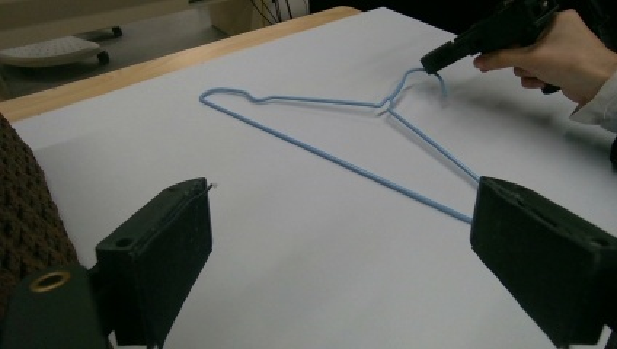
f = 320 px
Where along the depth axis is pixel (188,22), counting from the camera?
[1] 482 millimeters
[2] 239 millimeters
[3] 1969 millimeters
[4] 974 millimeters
[3] 1969 millimeters
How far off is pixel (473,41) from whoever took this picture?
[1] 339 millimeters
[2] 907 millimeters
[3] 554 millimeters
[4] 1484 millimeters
[1] 339 millimeters
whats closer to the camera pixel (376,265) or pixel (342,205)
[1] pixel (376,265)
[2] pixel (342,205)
[1] pixel (376,265)
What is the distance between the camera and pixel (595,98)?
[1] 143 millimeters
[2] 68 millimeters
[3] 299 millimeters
[3] 299 millimeters
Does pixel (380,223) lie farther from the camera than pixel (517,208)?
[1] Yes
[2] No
[1] Yes
